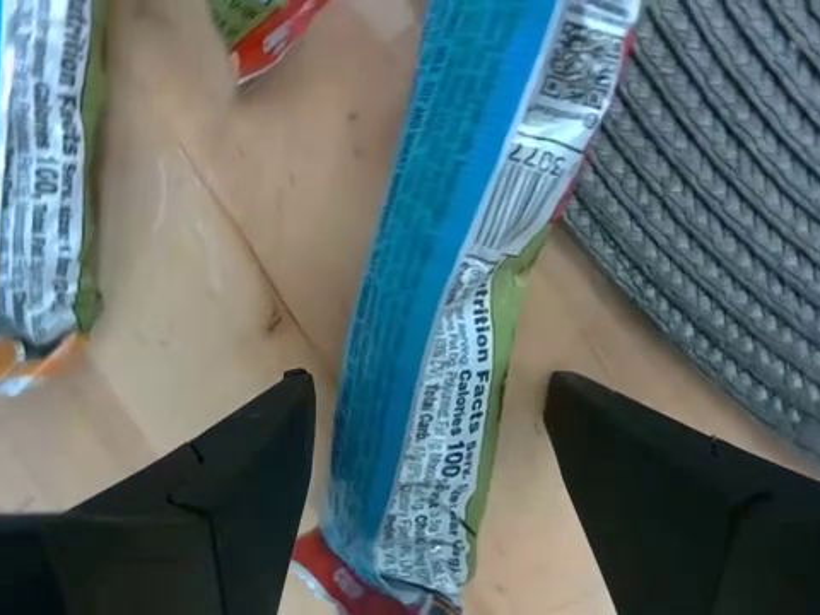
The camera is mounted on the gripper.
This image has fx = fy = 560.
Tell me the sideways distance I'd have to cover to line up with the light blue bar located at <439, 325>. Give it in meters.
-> Left by 0.003 metres.
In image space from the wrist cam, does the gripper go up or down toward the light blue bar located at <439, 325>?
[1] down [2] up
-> 2
